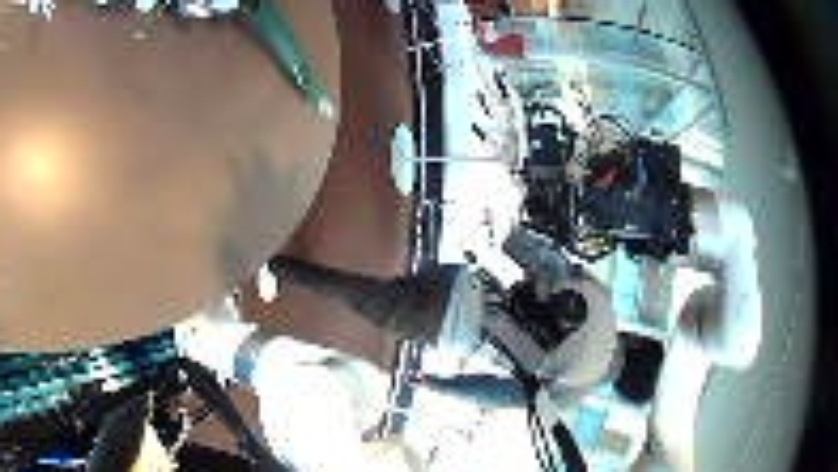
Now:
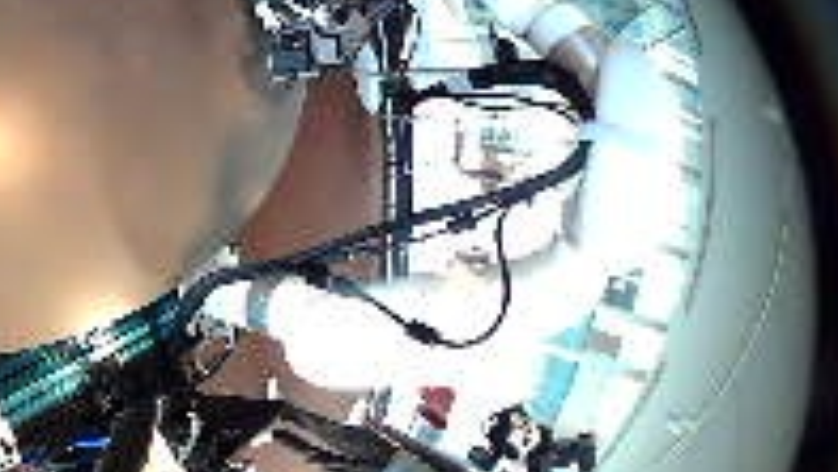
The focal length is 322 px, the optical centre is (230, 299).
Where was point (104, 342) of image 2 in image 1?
[91, 367]
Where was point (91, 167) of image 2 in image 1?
[111, 197]
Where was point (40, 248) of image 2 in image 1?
[48, 260]
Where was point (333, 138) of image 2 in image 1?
[363, 213]
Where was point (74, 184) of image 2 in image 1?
[92, 209]
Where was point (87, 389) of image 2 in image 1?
[66, 407]
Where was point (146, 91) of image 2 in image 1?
[176, 136]
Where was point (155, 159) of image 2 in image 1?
[173, 201]
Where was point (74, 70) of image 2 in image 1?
[112, 105]
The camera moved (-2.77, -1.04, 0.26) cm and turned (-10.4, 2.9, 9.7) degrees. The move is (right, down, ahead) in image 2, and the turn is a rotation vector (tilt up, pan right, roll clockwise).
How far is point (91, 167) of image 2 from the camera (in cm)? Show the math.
Match in image 1: (111, 197)
Lens distortion: too large to triangulate
Depth ≈ 30.4 cm
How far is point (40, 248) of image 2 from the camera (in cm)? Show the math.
Match in image 1: (48, 260)
Lens distortion: too large to triangulate
Depth ≈ 28.8 cm
